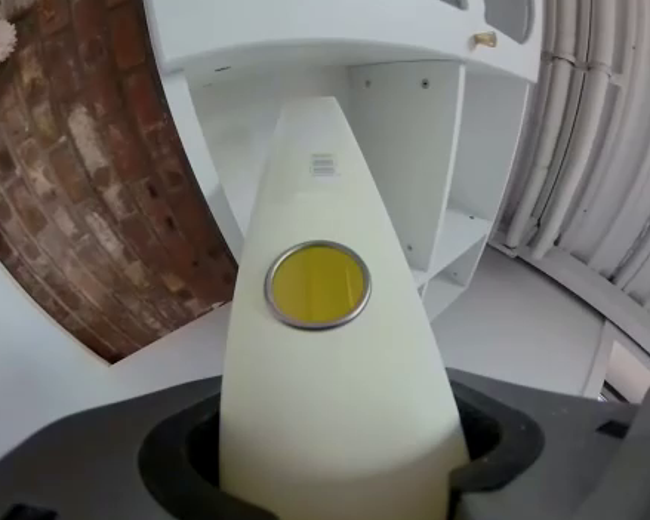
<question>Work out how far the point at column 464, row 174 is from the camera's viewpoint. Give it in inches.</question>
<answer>23.3 in</answer>
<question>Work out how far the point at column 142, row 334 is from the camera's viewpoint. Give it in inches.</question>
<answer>21.2 in</answer>
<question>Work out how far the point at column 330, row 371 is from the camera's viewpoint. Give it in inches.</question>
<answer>2.9 in</answer>
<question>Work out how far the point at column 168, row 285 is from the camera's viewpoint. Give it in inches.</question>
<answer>20.2 in</answer>
